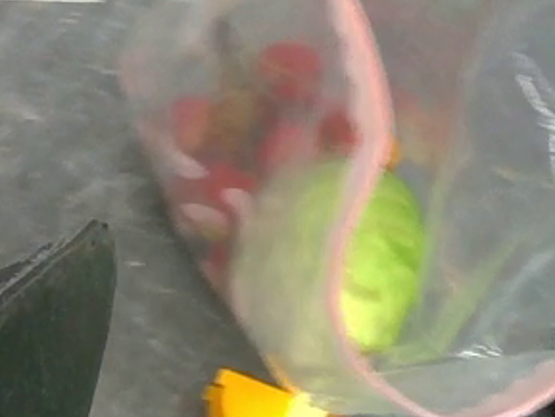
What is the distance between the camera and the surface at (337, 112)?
0.221m.
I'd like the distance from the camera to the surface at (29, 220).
0.466m.
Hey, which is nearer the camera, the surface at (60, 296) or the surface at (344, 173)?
The surface at (60, 296).
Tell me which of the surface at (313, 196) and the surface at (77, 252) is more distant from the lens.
The surface at (313, 196).
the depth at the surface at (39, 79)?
0.508m.
